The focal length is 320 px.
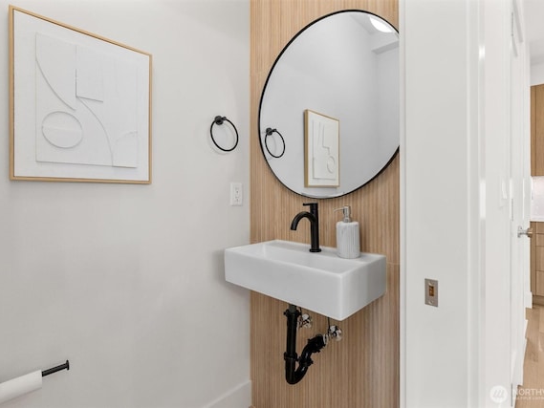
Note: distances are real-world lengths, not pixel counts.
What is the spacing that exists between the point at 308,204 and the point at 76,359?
1.03 meters

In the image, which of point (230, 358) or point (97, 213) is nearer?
point (97, 213)

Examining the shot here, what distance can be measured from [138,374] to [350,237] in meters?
1.01

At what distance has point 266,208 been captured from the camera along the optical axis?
162cm

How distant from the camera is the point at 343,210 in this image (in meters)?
1.27

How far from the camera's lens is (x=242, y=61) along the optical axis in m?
1.65

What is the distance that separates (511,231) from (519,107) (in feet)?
3.02

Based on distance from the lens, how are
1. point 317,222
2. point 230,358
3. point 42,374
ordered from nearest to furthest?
point 42,374, point 317,222, point 230,358

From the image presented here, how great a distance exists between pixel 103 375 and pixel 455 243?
1270 millimetres

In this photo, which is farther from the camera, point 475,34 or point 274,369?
point 274,369

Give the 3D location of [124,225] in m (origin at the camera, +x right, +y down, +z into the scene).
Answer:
(-0.57, 0.08, 1.22)

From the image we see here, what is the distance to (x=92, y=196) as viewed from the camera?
3.73 feet

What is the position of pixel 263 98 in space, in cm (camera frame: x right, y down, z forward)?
(-4, -53, 160)

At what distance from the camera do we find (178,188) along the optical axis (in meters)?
1.38

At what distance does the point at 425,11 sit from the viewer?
2.61 feet

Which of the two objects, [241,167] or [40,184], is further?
[241,167]

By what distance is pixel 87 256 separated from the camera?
1.13 meters

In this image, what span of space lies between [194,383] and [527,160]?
2.76m

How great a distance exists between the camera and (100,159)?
1140 millimetres

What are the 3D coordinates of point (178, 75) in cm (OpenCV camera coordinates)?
(-41, -56, 137)

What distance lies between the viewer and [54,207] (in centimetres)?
106

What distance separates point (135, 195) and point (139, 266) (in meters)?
0.28

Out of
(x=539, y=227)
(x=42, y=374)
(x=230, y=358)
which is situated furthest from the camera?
(x=539, y=227)
